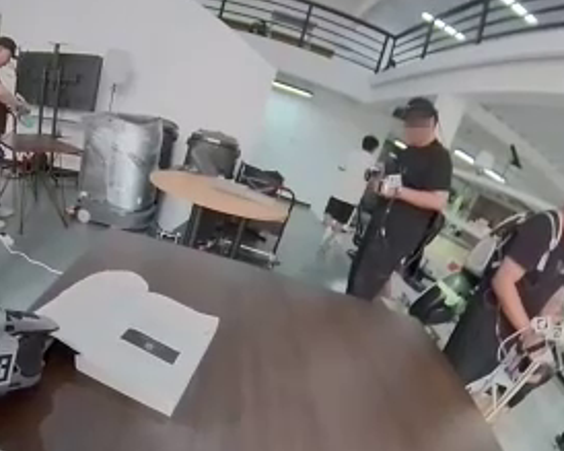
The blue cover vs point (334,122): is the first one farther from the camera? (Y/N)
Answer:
no blue cover visible
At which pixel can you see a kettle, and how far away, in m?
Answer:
not in this picture
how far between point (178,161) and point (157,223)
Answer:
~1.33 m
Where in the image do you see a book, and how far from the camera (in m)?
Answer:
(128,340), 0.46 m
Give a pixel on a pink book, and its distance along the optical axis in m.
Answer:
pink book not found
